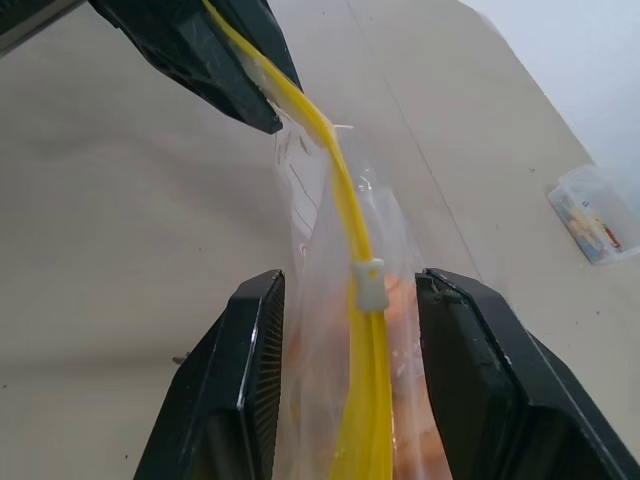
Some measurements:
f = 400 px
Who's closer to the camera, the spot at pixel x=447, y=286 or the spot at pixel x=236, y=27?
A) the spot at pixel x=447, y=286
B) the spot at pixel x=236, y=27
A
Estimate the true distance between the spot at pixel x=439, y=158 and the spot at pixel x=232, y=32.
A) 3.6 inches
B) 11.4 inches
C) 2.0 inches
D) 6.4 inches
B
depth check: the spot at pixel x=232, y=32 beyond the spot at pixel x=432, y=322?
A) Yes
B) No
A
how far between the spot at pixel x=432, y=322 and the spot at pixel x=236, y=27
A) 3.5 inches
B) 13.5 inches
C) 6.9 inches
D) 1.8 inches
A
